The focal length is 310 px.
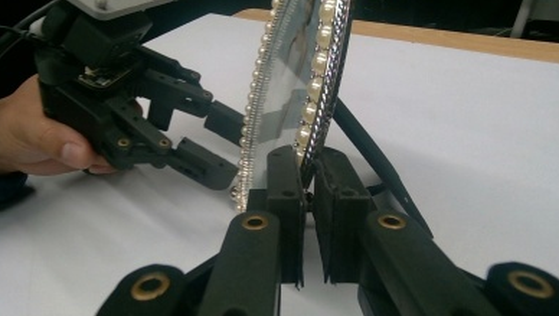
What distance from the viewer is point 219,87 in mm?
373

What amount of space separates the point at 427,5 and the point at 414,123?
1.469 meters

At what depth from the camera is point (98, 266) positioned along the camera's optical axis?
0.209 metres

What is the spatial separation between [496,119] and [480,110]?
16mm

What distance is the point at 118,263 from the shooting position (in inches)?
8.22

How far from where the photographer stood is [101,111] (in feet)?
0.629

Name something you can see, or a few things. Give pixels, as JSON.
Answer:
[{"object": "dark strut", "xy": [376, 159]}]

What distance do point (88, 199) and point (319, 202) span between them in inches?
9.38

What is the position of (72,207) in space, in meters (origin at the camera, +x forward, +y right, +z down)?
(0.255, -0.170, 0.040)

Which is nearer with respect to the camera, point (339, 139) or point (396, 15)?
point (339, 139)

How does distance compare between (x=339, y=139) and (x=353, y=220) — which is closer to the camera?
(x=353, y=220)

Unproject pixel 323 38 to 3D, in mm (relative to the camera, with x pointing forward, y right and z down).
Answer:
(96, 14, -37)

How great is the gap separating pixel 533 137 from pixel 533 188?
58 millimetres

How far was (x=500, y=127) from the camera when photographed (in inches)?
10.18

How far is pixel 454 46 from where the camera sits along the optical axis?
399 millimetres

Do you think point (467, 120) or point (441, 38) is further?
point (441, 38)

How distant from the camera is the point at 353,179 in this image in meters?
0.086

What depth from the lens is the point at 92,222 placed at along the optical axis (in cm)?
23.9
